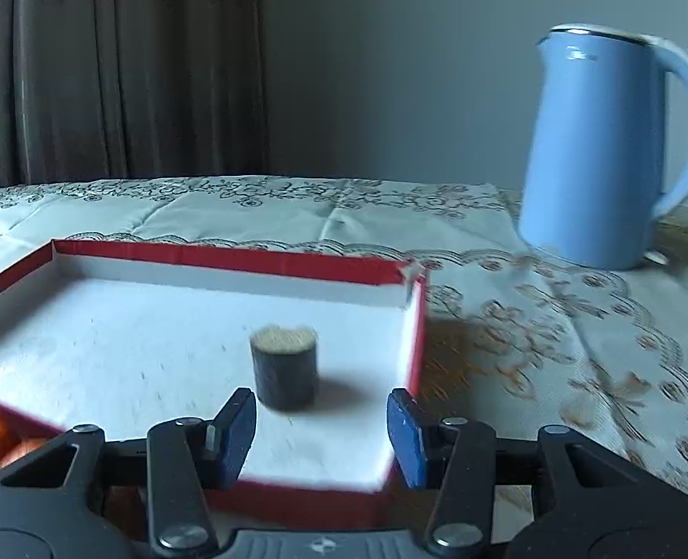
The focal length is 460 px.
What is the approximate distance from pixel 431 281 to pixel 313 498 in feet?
0.809

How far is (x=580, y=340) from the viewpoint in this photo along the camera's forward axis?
290mm

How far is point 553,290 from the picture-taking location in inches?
14.09

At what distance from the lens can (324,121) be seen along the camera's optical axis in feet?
4.033

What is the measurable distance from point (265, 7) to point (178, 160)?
0.521 meters

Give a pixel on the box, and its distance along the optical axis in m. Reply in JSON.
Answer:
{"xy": [226, 259], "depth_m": 0.334}

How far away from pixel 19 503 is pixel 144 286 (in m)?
0.311

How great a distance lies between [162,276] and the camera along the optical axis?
0.345m

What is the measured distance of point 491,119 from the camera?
3.358 ft

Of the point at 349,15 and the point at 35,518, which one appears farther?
the point at 349,15

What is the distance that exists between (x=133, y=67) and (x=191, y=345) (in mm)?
899

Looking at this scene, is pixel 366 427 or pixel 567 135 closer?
pixel 366 427

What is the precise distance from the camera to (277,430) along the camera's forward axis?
8.67 inches

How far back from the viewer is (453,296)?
13.79 inches

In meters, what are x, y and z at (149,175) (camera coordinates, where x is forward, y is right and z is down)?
(1.026, -0.460, -0.250)

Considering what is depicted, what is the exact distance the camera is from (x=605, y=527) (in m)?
0.053

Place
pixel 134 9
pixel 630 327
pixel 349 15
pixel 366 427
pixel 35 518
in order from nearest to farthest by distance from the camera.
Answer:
pixel 35 518 → pixel 366 427 → pixel 630 327 → pixel 134 9 → pixel 349 15

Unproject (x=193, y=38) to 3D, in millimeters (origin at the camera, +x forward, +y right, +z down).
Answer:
(1088, -396, -648)
